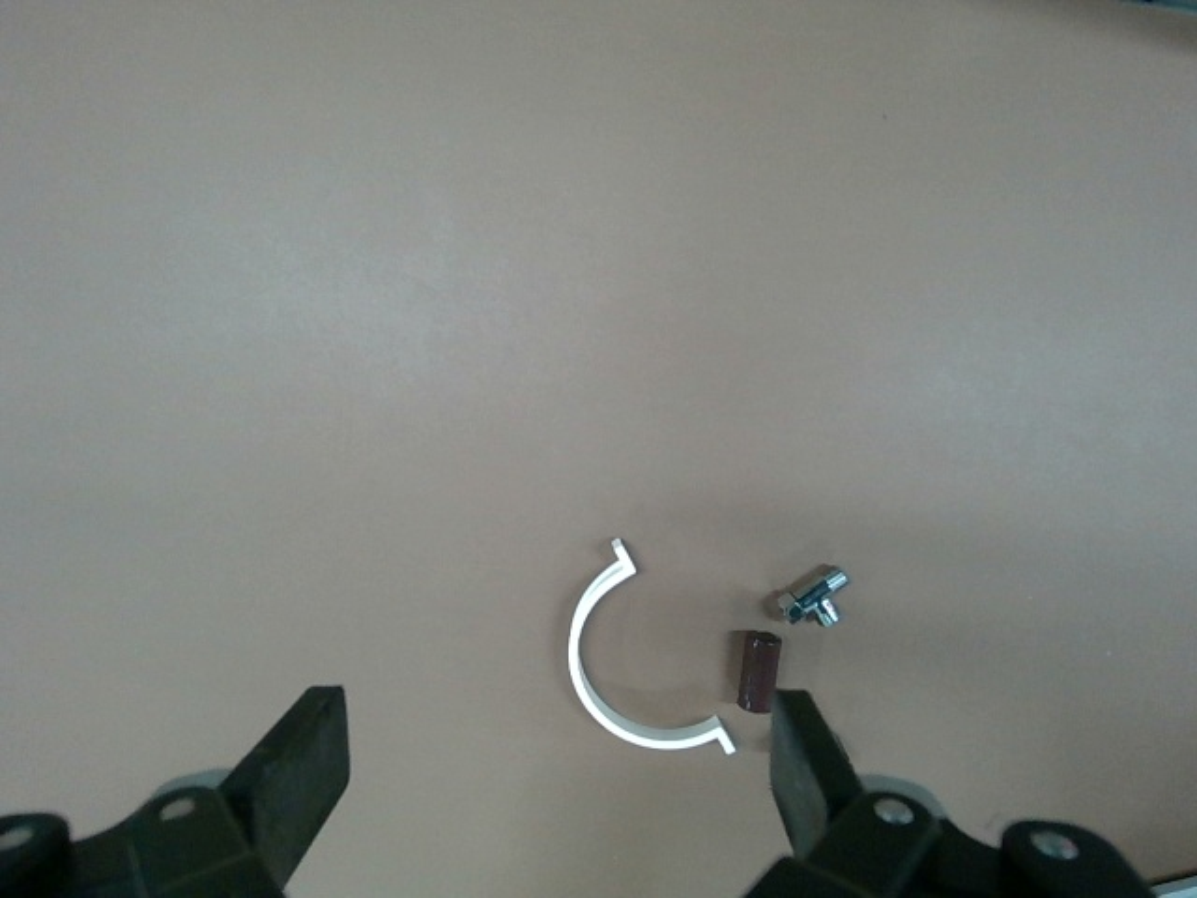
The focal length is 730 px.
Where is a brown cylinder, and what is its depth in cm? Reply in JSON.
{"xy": [762, 646], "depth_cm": 58.9}
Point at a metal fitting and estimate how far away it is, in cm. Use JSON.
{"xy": [805, 603], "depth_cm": 58.7}
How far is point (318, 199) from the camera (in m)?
0.576
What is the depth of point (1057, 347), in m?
0.592
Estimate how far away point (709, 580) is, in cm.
60.6
